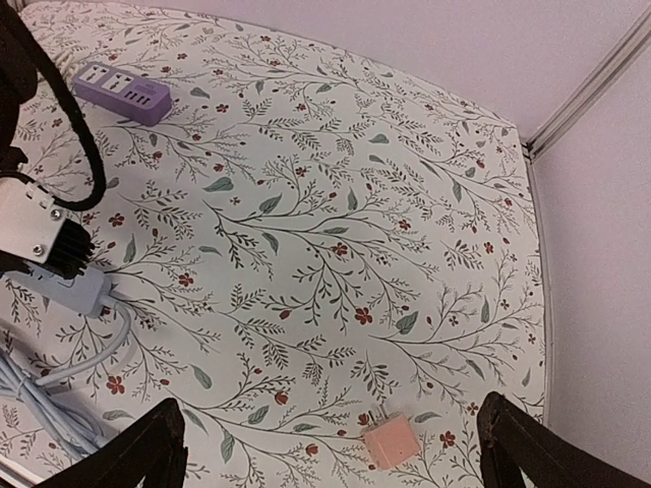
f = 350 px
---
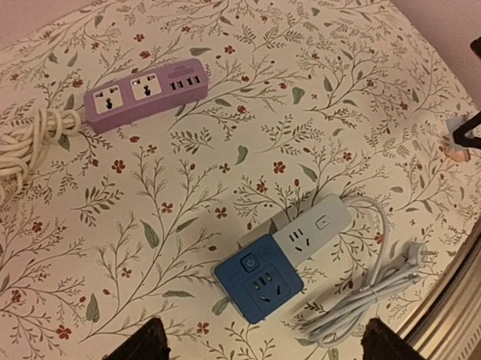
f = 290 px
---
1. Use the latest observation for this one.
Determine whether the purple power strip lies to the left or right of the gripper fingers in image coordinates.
left
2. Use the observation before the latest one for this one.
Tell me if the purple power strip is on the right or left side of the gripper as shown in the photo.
left
